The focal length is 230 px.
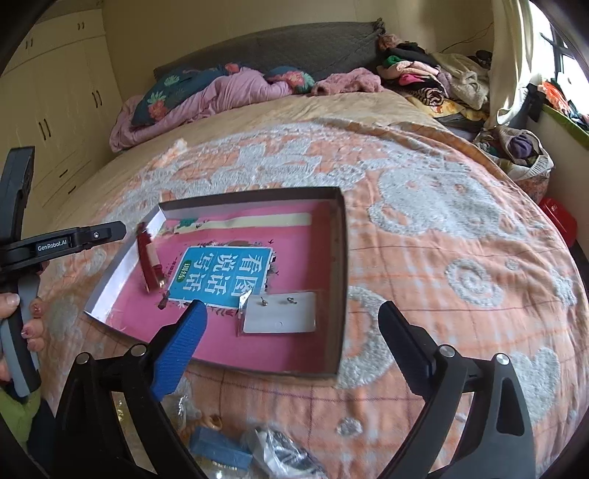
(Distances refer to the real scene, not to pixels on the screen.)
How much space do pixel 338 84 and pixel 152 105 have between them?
1.16 meters

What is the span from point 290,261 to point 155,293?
0.17 meters

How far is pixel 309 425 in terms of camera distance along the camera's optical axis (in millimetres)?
130

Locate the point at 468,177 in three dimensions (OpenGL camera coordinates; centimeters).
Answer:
(32.6, 11.9, -31.2)

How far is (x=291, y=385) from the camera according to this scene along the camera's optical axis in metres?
0.15

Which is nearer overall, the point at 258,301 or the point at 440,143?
the point at 258,301

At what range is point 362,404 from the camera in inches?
5.24

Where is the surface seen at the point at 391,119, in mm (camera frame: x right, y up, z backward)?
(325, 400, -611)

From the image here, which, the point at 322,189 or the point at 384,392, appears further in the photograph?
the point at 322,189

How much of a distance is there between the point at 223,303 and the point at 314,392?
0.13 metres

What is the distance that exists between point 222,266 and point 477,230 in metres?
0.34

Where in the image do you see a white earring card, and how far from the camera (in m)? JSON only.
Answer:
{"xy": [280, 317], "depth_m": 0.189}

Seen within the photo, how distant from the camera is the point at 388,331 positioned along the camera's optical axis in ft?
0.32

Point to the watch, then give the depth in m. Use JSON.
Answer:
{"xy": [149, 258], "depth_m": 0.241}

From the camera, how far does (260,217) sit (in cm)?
31.4

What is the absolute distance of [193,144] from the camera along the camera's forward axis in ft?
2.40

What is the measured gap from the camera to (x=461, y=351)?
13.7cm

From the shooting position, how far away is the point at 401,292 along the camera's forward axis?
0.632 ft

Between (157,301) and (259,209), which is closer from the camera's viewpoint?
(157,301)
